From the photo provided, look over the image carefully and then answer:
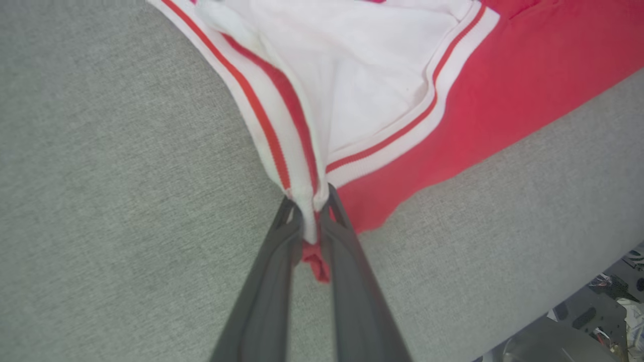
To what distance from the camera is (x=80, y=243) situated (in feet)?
0.422

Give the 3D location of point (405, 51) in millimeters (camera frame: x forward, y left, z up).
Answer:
(138, -47, 69)

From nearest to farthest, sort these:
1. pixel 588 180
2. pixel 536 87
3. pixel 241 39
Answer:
pixel 241 39 → pixel 536 87 → pixel 588 180

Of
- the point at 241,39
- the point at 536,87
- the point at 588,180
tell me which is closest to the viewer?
the point at 241,39

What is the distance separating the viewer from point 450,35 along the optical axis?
14.0 centimetres

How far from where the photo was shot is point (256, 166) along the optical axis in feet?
0.456

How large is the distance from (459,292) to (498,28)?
0.170 m

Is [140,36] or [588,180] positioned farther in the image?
[588,180]

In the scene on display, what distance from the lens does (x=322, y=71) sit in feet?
0.424

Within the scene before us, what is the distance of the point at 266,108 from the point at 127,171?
0.085 m

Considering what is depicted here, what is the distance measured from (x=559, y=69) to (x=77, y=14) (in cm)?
29.9

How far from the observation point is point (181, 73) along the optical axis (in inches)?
5.36

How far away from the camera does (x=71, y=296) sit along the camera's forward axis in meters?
0.128

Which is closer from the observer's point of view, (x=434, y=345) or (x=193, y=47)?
(x=193, y=47)

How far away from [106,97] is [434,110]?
0.185m

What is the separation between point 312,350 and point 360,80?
6.41 inches

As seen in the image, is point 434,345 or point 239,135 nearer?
point 239,135

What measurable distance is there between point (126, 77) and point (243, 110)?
69 millimetres

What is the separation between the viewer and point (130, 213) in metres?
0.131

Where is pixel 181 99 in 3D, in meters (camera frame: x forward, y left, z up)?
(0.136, 0.078, 0.041)

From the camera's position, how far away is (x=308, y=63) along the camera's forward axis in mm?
128

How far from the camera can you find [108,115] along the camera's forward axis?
5.19 inches

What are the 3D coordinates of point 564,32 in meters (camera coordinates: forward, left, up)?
(0.151, -0.160, 0.092)
